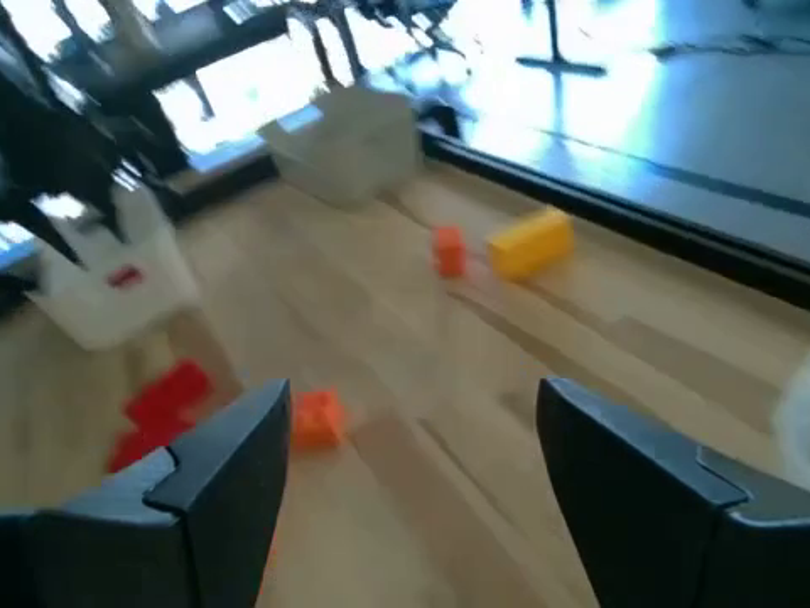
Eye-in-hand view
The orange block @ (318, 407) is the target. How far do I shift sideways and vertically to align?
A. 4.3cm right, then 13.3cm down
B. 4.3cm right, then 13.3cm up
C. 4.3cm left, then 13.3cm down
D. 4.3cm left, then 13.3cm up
C
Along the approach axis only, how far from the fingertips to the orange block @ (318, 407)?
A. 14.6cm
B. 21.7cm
B
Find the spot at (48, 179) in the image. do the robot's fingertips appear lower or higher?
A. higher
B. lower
B
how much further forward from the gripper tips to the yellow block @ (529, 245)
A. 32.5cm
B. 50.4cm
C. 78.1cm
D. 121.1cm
A
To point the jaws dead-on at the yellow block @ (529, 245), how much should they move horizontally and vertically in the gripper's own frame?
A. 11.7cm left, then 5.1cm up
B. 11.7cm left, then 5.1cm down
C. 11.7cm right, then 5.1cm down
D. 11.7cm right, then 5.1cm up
C
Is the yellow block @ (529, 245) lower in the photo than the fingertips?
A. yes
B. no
B
